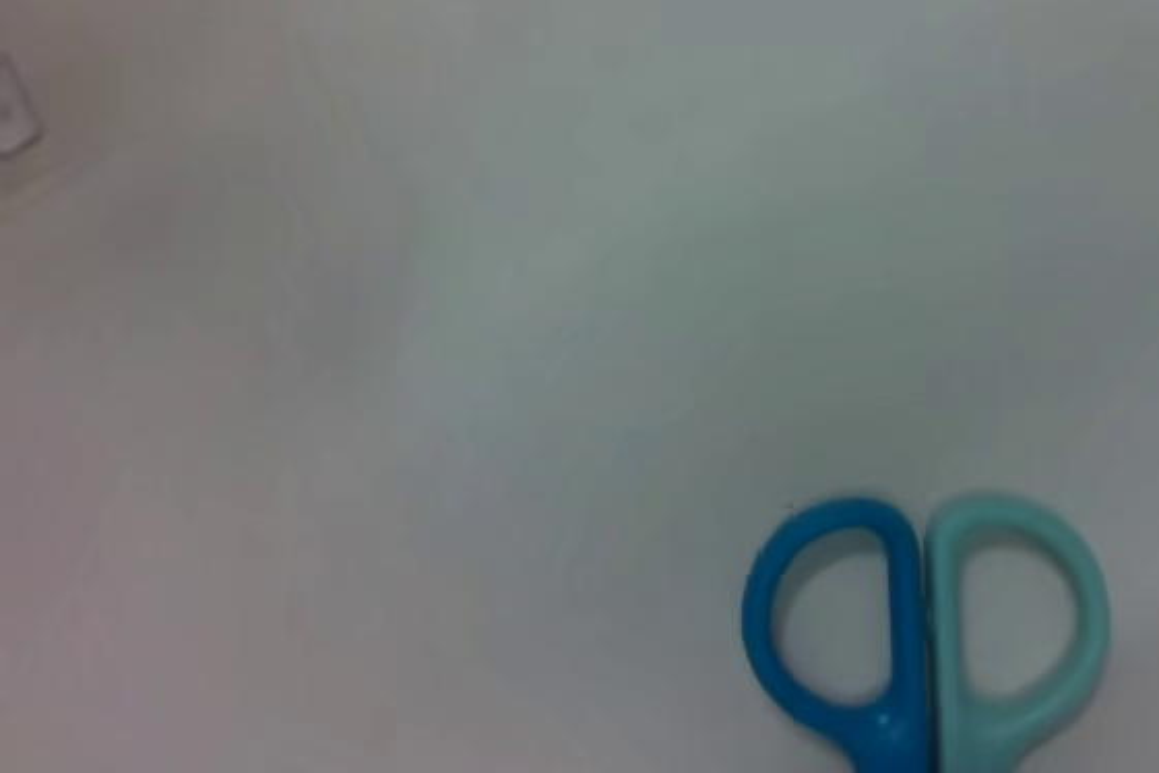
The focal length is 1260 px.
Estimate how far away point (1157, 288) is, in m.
0.190
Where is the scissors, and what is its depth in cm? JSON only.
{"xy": [984, 736], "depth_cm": 18.5}
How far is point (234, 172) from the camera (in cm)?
19.8
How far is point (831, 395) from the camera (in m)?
0.193
